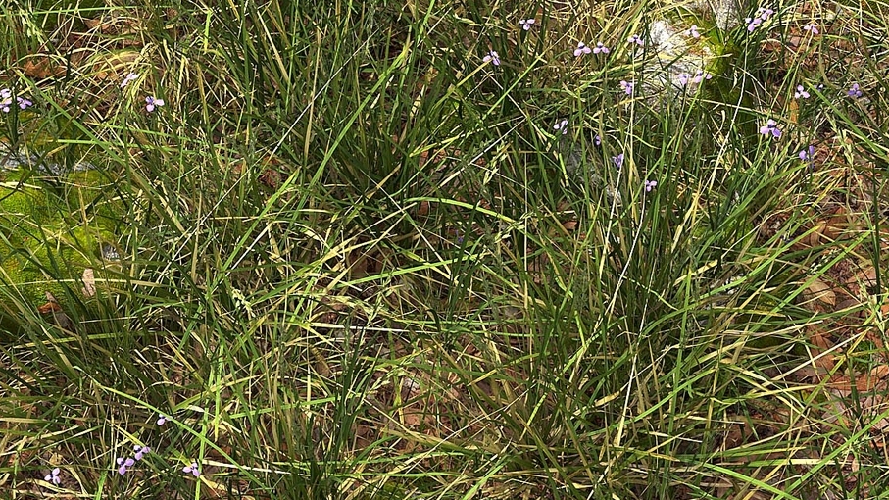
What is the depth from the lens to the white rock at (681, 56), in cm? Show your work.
Opposite edges: (644, 58), (720, 58)
Actual span across the view: about 21.2 cm
Span in pixels = 720 - 644 = 76 px
Focal length: about 1290 px
Depth = focal length * actual span / span in pixels = 1290 * 21.2 / 76 = 359.8 cm
